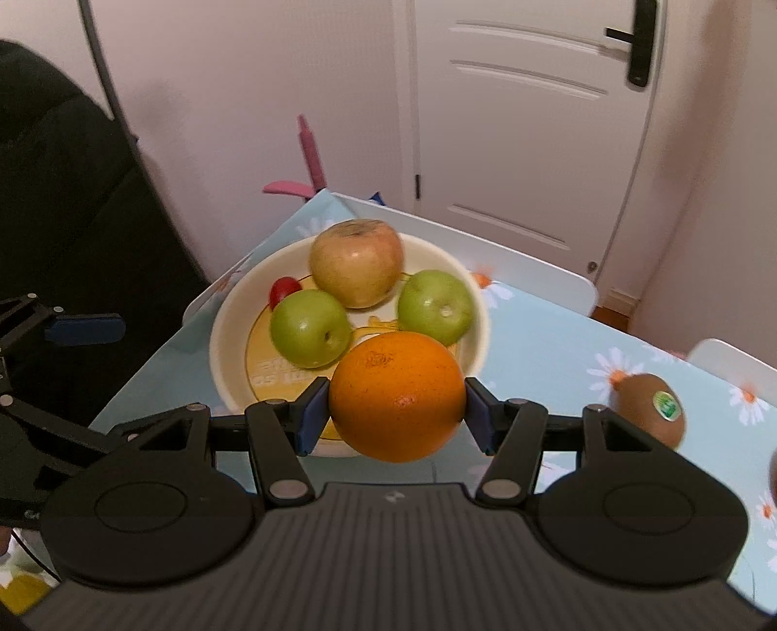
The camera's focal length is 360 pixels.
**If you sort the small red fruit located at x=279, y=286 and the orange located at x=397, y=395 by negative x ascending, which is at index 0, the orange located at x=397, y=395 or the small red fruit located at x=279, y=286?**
the orange

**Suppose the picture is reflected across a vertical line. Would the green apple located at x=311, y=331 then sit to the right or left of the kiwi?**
right

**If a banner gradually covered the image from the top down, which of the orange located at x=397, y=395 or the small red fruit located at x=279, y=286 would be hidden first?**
the small red fruit

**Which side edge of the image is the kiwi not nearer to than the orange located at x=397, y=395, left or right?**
left

